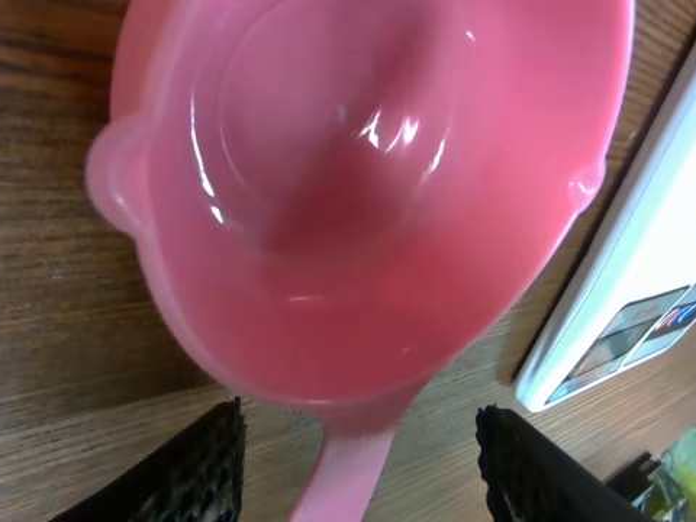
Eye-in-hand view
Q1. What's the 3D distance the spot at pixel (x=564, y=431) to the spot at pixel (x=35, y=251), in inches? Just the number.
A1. 11.9

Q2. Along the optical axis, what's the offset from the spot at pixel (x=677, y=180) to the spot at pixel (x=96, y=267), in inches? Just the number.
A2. -2.4

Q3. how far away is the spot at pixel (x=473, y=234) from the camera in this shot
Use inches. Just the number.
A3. 3.4

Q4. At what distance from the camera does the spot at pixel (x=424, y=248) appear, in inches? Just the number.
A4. 3.5

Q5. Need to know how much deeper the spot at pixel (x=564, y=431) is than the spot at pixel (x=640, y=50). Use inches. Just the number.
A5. 6.4

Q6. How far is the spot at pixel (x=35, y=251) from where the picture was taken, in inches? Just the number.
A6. 2.7

